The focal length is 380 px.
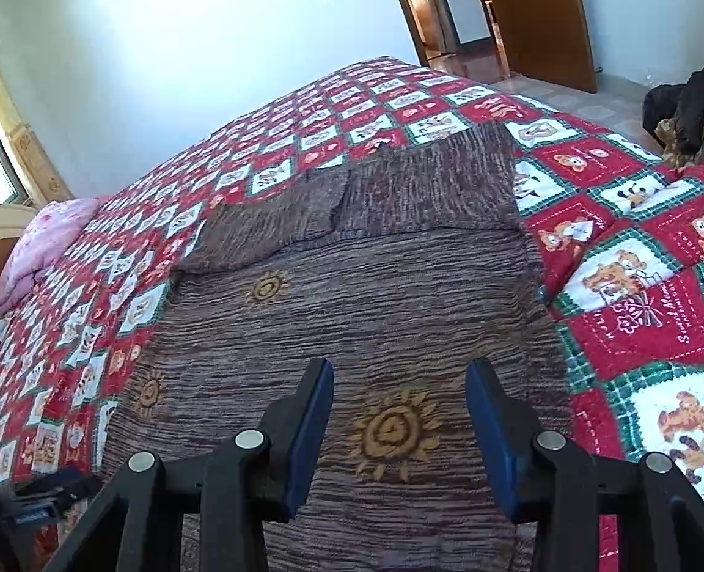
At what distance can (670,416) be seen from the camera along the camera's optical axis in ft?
0.402

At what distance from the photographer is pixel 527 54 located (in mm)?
2185

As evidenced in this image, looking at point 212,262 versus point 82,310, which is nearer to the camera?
point 212,262

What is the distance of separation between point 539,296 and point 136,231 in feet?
2.904

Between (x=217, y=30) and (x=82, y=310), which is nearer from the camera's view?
(x=82, y=310)

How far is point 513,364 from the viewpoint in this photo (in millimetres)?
182

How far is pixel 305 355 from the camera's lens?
0.285 meters

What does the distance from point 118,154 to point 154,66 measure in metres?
0.609

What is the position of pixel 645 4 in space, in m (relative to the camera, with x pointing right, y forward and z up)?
(1.421, 1.033, 1.425)

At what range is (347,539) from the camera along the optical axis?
15.2 cm

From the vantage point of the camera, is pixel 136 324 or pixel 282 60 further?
pixel 282 60

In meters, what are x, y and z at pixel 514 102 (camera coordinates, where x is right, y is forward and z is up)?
(0.245, 0.492, 0.285)

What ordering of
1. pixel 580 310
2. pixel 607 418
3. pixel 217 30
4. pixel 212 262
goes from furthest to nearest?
pixel 217 30 → pixel 212 262 → pixel 580 310 → pixel 607 418

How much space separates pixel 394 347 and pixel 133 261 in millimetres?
617

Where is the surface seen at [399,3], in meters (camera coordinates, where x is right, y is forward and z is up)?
(0.255, 1.967, 1.865)

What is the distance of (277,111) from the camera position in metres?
1.162

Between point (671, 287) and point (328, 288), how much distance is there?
0.266 metres

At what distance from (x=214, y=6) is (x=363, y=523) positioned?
8.424 feet

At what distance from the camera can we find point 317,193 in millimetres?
465

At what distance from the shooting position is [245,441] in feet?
0.255

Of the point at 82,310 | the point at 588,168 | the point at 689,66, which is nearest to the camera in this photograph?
the point at 588,168

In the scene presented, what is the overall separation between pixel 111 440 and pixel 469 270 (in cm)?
38.0

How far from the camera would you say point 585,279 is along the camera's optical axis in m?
0.208
